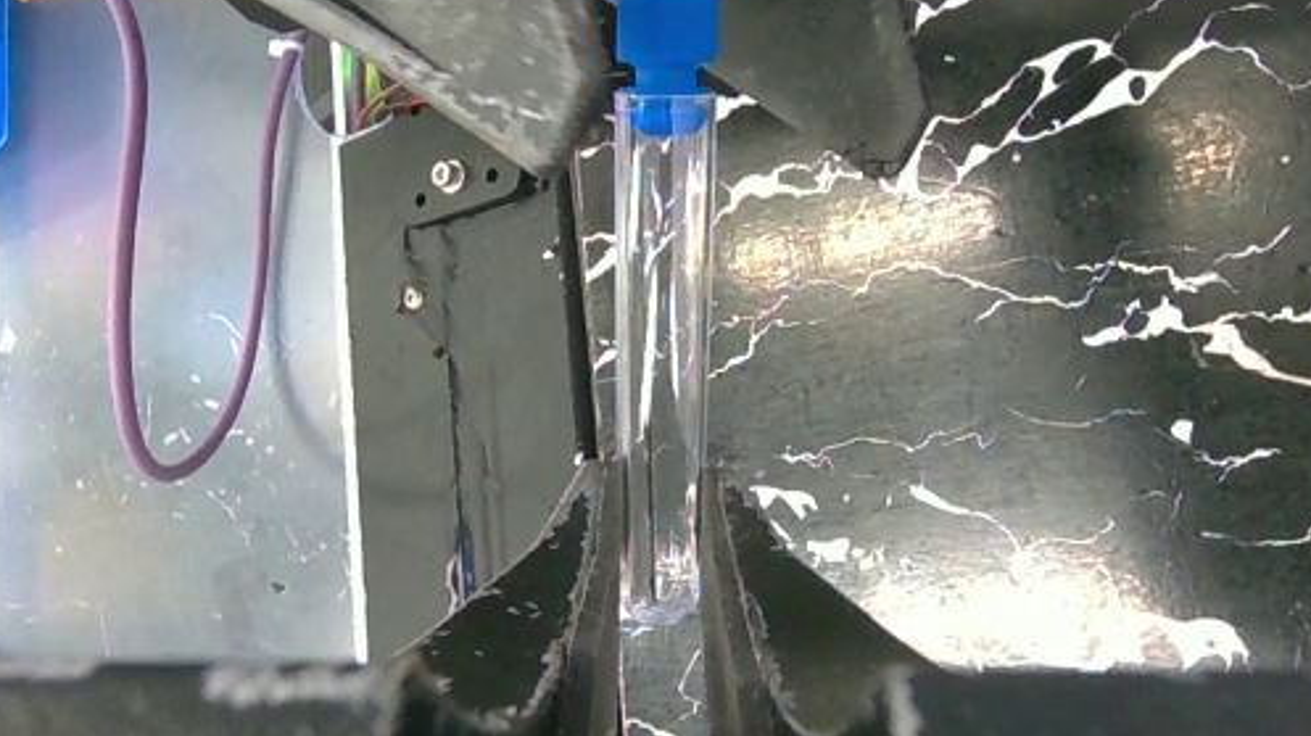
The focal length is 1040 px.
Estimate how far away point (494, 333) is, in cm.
41.4
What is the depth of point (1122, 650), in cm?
28.4
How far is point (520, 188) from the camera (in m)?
0.407
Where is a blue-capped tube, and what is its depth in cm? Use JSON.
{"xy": [668, 30], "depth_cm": 12.3}
